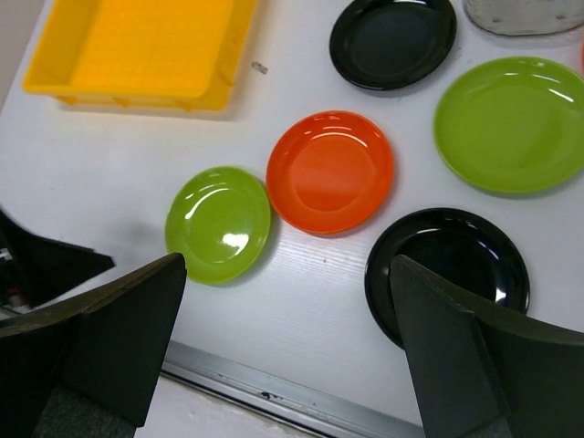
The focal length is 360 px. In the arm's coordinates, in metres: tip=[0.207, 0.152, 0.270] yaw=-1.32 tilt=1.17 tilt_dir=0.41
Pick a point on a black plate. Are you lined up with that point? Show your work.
Black plate: at (388, 43)
Going straight down, the gripper lands at: (380, 295)
Gap right in the picture: about 0.027 m
Gap up in the picture: about 0.304 m
Picture right, in the arm's axes = (cos(yaw), sin(yaw)) = (cos(-1.32), sin(-1.32)) = (0.248, -0.969)
Picture up, in the arm's axes = (-sin(yaw), cos(yaw)) = (0.969, 0.248)
Move = gap right * picture right + gap up * picture up = 0.027 * (0.248, -0.969) + 0.304 * (0.969, 0.248) = (0.301, 0.049) m
Goal = tip + move = (0.207, 0.152) + (0.301, 0.049) = (0.508, 0.201) m
Length of the move = sqrt(0.301^2 + 0.049^2) = 0.305 m
Lined up (within 0.02 m)? 0.305 >= 0.02, so no
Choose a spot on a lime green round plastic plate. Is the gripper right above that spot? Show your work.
Lime green round plastic plate: at (509, 119)
Going straight down, the gripper lands at: (380, 295)
Gap right in the picture: about 0.145 m
Gap up in the picture: about 0.180 m
Picture right, in the arm's axes = (cos(yaw), sin(yaw)) = (cos(-1.32), sin(-1.32)) = (0.248, -0.969)
Picture up, in the arm's axes = (-sin(yaw), cos(yaw)) = (0.969, 0.248)
Move = gap right * picture right + gap up * picture up = 0.145 * (0.248, -0.969) + 0.180 * (0.969, 0.248) = (0.210, -0.096) m
Goal = tip + move = (0.207, 0.152) + (0.210, -0.096) = (0.417, 0.056) m
Length of the move = sqrt(0.210^2 + (-0.096)^2) = 0.231 m
Lined up (within 0.02 m)? 0.231 >= 0.02, so no
